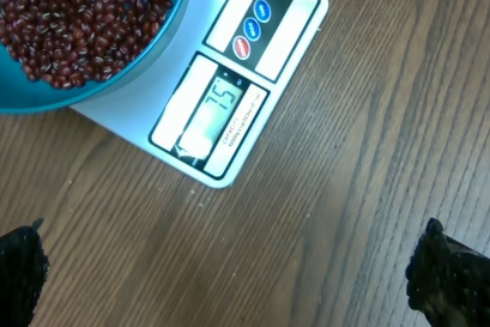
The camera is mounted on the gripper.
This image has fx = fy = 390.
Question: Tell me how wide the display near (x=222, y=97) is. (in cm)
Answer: approximately 2.0 cm

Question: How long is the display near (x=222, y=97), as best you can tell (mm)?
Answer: approximately 55 mm

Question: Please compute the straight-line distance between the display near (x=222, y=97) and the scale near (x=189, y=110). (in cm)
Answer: approximately 2.3 cm

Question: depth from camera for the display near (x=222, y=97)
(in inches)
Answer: approximately 10.1 in

